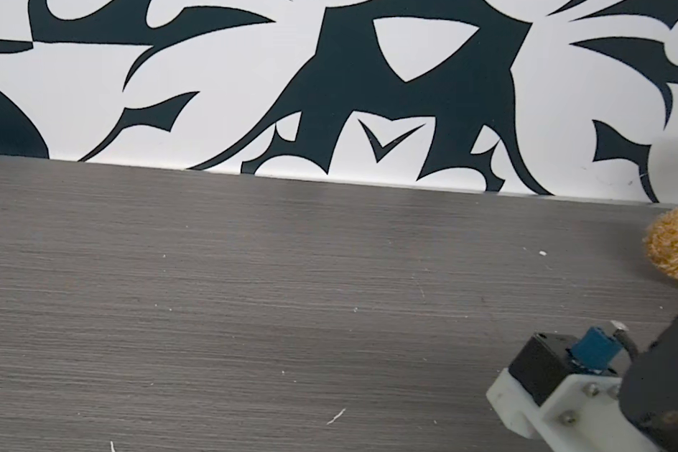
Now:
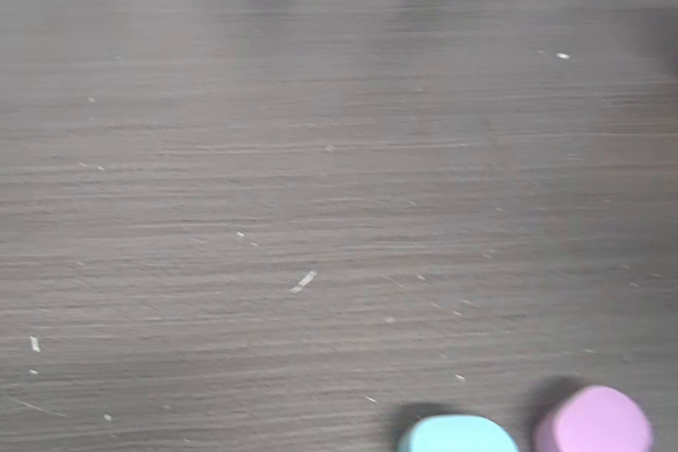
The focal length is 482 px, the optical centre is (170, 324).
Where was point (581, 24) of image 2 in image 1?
[555, 229]
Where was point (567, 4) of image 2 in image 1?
[542, 214]
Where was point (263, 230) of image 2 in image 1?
[301, 371]
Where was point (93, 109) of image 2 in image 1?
[163, 263]
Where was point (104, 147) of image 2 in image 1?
[172, 293]
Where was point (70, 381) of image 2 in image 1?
out of view
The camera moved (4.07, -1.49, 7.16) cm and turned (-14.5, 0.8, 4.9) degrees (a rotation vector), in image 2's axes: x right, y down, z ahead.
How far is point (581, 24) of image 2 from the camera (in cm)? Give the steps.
Match in image 1: (555, 229)
Lens distortion: small, but non-square pixels can throw off triangulation
Depth by eye ≈ 47.9 cm
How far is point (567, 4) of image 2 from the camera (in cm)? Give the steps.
Match in image 1: (542, 214)
Lens distortion: small, but non-square pixels can throw off triangulation
Depth by eye ≈ 49.2 cm
